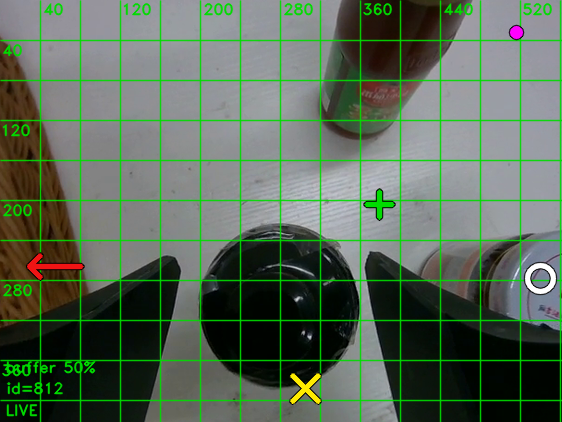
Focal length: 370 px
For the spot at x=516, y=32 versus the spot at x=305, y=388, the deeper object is the spot at x=516, y=32.
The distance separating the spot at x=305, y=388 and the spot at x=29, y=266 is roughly 17 cm.
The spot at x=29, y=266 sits 18 cm from the camera.
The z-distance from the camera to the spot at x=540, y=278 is 14 cm.
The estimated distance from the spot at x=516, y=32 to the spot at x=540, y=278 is 21 cm.
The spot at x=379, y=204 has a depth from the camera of 24 cm.
